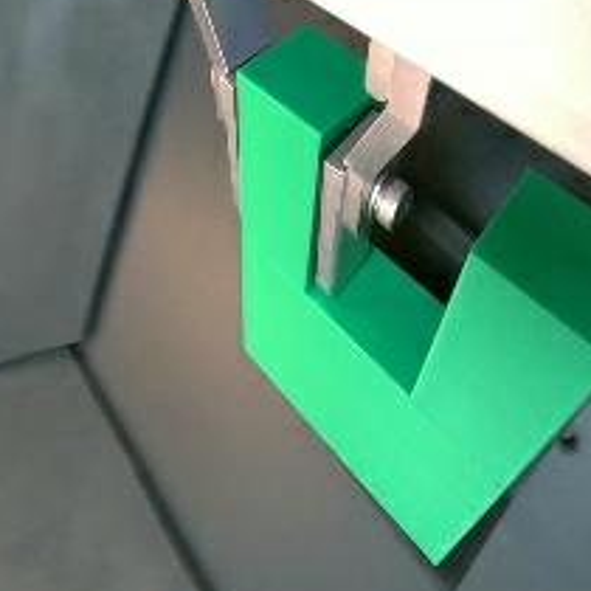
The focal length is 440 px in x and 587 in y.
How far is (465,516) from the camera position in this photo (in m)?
0.130

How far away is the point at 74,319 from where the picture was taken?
336 mm

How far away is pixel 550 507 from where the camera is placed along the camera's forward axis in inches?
6.98

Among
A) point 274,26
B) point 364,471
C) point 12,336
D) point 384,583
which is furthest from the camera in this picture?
point 12,336

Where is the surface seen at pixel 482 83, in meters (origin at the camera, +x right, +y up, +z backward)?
(0.029, 0.024, -0.069)

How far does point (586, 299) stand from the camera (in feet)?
0.292

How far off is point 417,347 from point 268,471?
0.147 meters

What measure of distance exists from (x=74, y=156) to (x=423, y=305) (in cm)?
25.6

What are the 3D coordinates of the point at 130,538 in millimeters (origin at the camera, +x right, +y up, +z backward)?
(-115, -127, -294)

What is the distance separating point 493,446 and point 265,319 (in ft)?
0.278

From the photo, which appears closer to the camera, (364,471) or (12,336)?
(364,471)

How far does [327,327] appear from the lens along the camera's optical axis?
0.141 m

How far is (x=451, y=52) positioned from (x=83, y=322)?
13.06 inches

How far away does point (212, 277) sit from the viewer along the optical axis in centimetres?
27.3

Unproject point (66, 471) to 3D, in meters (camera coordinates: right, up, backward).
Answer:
(-0.172, -0.099, -0.315)

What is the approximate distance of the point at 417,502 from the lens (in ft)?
0.476

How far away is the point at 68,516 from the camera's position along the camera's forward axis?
11.87 inches

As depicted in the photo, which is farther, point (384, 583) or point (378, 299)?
point (384, 583)

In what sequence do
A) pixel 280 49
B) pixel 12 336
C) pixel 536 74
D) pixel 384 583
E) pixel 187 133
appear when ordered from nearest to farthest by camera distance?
pixel 536 74 < pixel 280 49 < pixel 384 583 < pixel 187 133 < pixel 12 336

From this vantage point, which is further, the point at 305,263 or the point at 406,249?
the point at 406,249

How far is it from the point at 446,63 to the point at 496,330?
4.6 cm

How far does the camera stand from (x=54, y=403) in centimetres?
33.8
